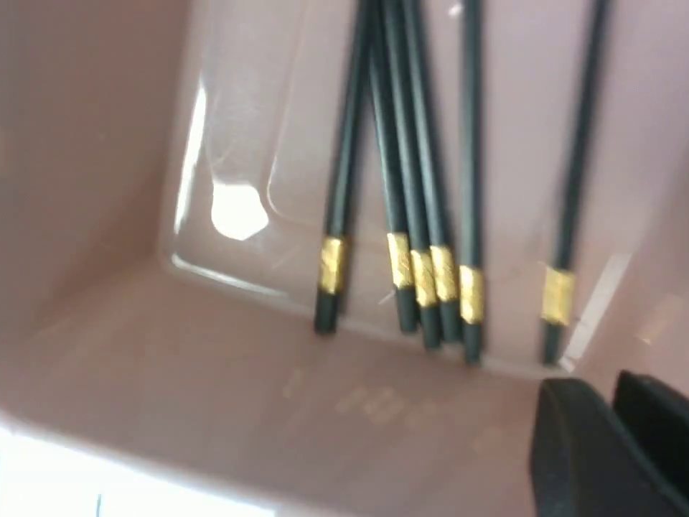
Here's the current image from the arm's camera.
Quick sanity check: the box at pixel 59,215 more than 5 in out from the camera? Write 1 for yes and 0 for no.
1
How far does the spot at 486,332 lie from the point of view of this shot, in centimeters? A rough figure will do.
25 cm
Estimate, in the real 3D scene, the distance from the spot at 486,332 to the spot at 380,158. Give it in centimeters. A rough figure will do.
8 cm
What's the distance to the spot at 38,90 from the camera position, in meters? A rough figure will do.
0.16 m
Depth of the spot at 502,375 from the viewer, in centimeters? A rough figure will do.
25 cm
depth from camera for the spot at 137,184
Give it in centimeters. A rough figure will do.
22 cm
